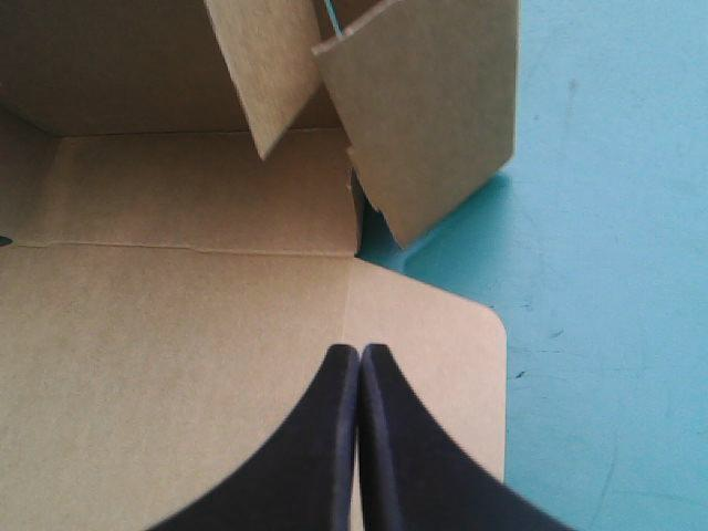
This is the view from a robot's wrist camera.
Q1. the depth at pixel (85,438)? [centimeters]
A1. I'd say 34.8 centimeters.

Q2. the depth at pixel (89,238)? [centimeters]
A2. I'd say 41.5 centimeters.

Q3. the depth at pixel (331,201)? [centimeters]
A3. I'd say 38.8 centimeters.

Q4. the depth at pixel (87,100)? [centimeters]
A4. I'd say 38.4 centimeters.

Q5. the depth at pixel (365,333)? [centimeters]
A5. I'd say 34.3 centimeters.

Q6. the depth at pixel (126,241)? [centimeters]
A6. I'd say 40.7 centimeters.

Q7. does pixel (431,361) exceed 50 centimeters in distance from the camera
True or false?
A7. False.

